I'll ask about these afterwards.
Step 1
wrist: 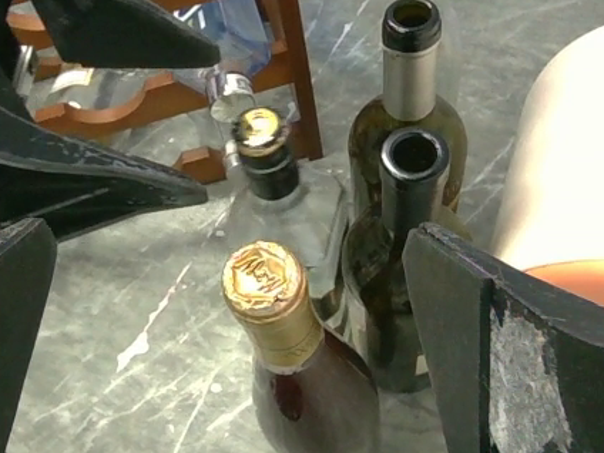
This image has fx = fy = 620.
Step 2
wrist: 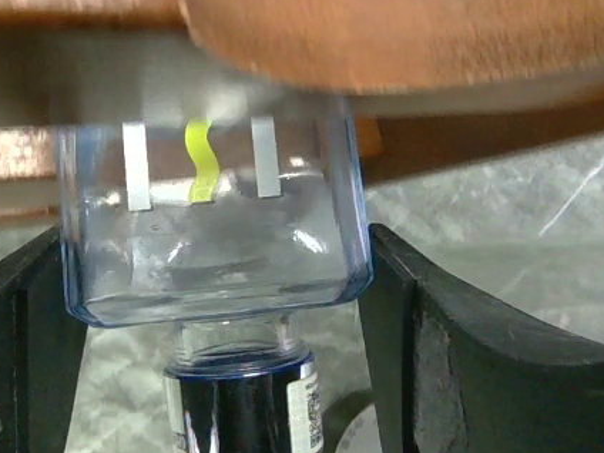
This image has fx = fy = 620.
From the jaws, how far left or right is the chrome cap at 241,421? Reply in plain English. The side offset from the fingertips to the chrome cap at 241,421 works out to 0.004 metres right.
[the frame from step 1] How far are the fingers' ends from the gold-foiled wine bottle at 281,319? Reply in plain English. Distance from the claw tips to the gold-foiled wine bottle at 281,319 is estimated at 0.072 metres.
